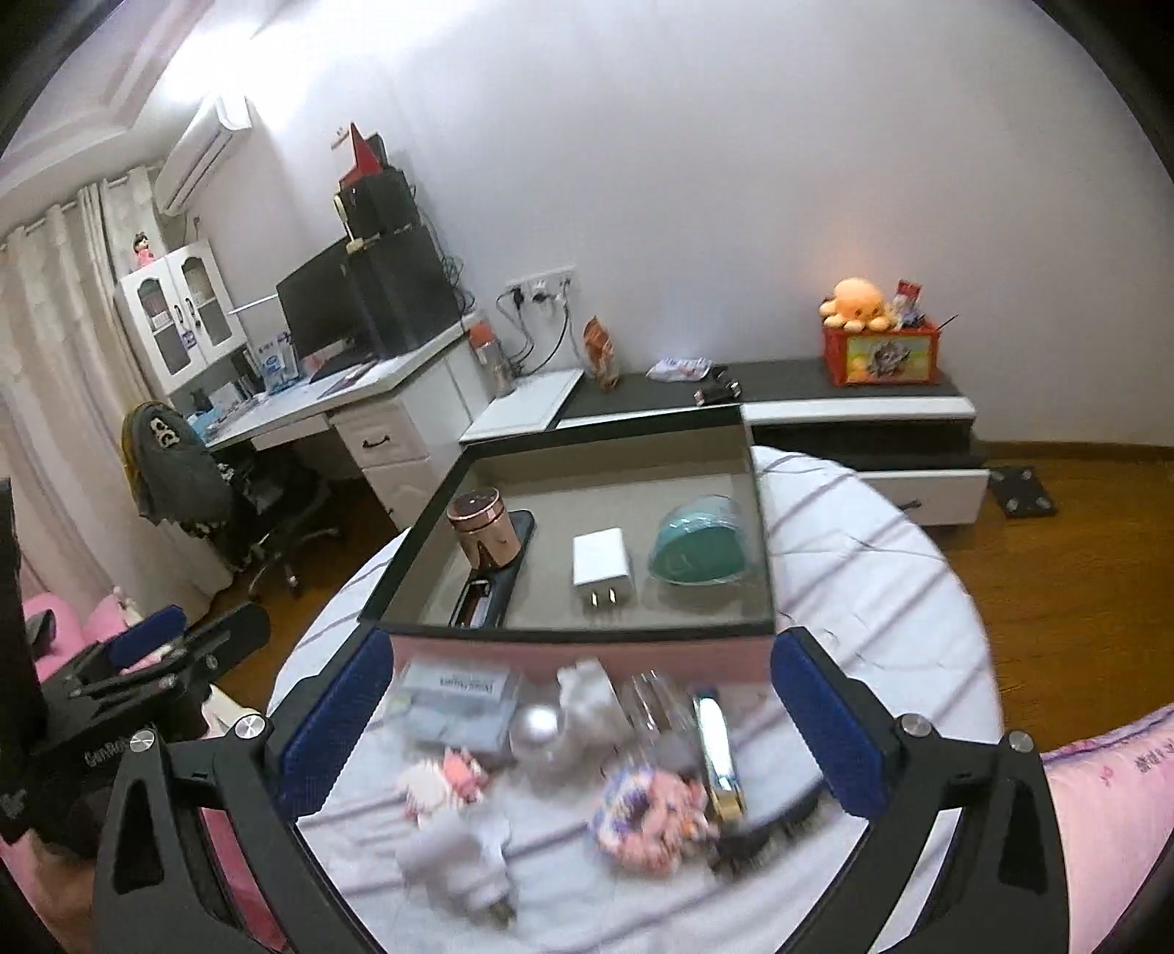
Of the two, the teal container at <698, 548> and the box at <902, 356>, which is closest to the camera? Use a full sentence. Between the teal container at <698, 548> and the box at <902, 356>, the lens is nearest to the teal container.
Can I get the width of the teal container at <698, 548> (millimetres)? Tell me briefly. The teal container at <698, 548> is approximately 61 mm in width.
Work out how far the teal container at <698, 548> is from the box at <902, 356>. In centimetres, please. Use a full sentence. Measured in 3D, the distance from the teal container at <698, 548> to the box at <902, 356> is 110.2 cm.
